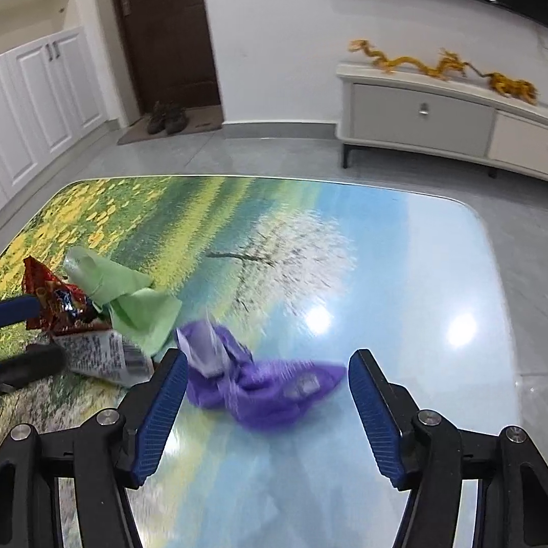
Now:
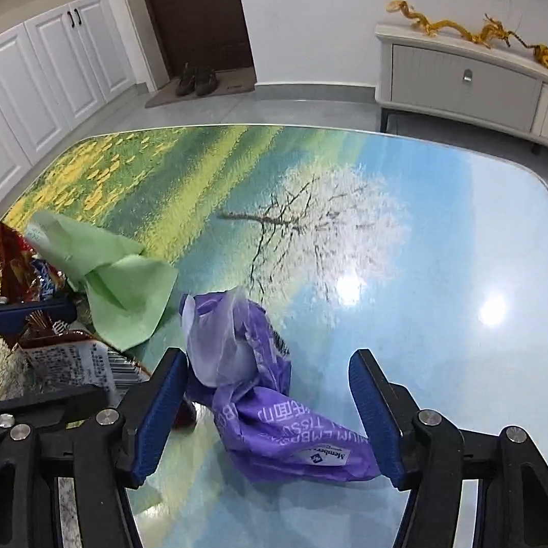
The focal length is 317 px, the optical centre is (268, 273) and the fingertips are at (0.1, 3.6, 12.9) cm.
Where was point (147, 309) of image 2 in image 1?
[156, 331]
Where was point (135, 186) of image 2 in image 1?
[134, 229]
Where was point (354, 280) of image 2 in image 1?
[313, 299]
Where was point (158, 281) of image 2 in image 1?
[166, 309]
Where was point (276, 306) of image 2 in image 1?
[257, 319]
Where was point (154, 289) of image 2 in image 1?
[162, 315]
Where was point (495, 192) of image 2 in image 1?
[428, 225]
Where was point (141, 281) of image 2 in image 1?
[152, 309]
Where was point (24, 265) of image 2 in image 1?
[48, 293]
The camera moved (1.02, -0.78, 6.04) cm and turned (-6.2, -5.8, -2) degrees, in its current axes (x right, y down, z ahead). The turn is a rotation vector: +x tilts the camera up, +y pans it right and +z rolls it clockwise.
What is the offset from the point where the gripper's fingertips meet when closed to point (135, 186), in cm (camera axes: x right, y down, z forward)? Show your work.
Match in image 1: (134, 229)
Lens distortion: significant, but it mostly cancels in the depth
Corrected for the turn = (134, 229) rotated by (6.2, 5.8, 2) degrees = (170, 192)
Disparity in x = 170 - 135 = 35 px
Pixels from centre = 170 - 268 = -98 px
Depth = (focal length · move right - pixels from centre · move ahead) / disparity = (317 · 1.02 - (-98) · 6.04) / 35 = (323.34 - (-591.92)) / 35 = 915.26 / 35 = 26.2 cm
Right of the camera ≈ -12.0 cm
Down from the camera ≈ -7.9 cm
Offset = (right, down, depth) - fingertips = (-12.0, -7.9, 26.2) - (0.1, 3.6, 12.9) = (-12.1, -11.5, 13.3) cm
Between the fingers? no
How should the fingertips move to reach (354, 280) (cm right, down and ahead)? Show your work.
Match in image 1: (313, 299)
Lens distortion: small
Corrected for the turn = (313, 299) rotated by (6.2, 5.8, 2) degrees = (346, 267)
Disparity in y = 267 - 280 = -13 px
Pixels from centre = 267 - 273 = -6 px
Depth = (focal length · move down - pixels from centre · move ahead) / disparity = (317 · (-0.78) - (-6) · 6.04) / (-13) = (-247.26 - (-36.24)) / (-13) = -211.02 / (-13) = 16.2 cm
Right of the camera = (x - centre x) · depth / focal length = (354 - 268) · 16.2 / 317 = 4.4 cm
Down from the camera = (y - centre y) · depth / focal length = (280 - 273) · 16.2 / 317 = 0.4 cm
Offset = (right, down, depth) - fingertips = (4.4, 0.4, 16.2) - (0.1, 3.6, 12.9) = (4.3, -3.2, 3.3) cm
Between the fingers? no
